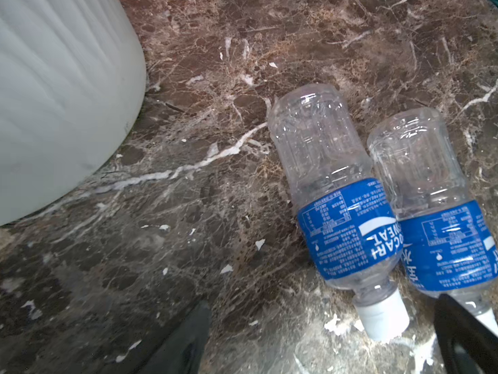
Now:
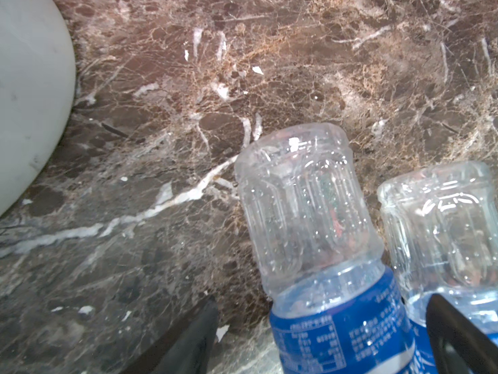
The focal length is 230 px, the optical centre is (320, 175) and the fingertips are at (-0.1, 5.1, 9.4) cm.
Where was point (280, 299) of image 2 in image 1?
[305, 195]
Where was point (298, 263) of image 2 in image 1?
[316, 166]
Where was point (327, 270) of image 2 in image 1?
[335, 170]
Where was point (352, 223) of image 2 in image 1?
[350, 143]
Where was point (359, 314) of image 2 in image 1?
[357, 190]
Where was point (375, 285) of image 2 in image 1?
[367, 178]
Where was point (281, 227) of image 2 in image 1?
[303, 146]
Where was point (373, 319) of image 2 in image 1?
[367, 194]
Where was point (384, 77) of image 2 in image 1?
[367, 67]
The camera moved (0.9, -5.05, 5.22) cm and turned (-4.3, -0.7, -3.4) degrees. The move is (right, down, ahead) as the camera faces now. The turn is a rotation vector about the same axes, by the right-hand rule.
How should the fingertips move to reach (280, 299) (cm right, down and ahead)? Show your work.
Match in image 1: (305, 195)
Lens distortion: small
Corrected for the turn = (305, 195) rotated by (4.3, 0.7, 3.4) degrees = (307, 177)
Shift in y = 177 − 299 = -122 px
Pixels from centre = 177 − 175 = 2 px
Depth = (focal length × move down − pixels from centre × move ahead) ÷ shift = (230 × (-5.05) − 2 × 5.22) ÷ (-122) = (-1161.5 − 10.44) ÷ (-122) = -1171.94 ÷ (-122) = 9.6 cm
Right of the camera ≈ -1.7 cm
Down from the camera ≈ 4.8 cm
From the fingertips = (right, down, depth) − fingertips = (-1.7, 4.8, 9.6) − (-0.1, 5.1, 9.4) = (-1.6, -0.3, 0.2) cm
Is that point where the fingertips would close? yes
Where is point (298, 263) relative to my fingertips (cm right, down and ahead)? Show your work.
Match in image 1: (316, 166)
Lens distortion: small
Corrected for the turn = (316, 166) rotated by (4.3, 0.7, 3.4) degrees = (320, 149)
Shift in y = 149 − 263 = -114 px
Pixels from centre = 149 − 175 = -26 px
Depth = (focal length × move down − pixels from centre × move ahead) ÷ shift = (230 × (-5.05) − (-26) × 5.22) ÷ (-114) = (-1161.5 − (-135.72)) ÷ (-114) = -1025.78 ÷ (-114) = 9.0 cm
Right of the camera ≈ -0.9 cm
Down from the camera ≈ 3.2 cm
From the fingertips = (right, down, depth) − fingertips = (-0.9, 3.2, 9.0) − (-0.1, 5.1, 9.4) = (-0.8, -1.9, -0.4) cm
Is that point where the fingertips would close? no
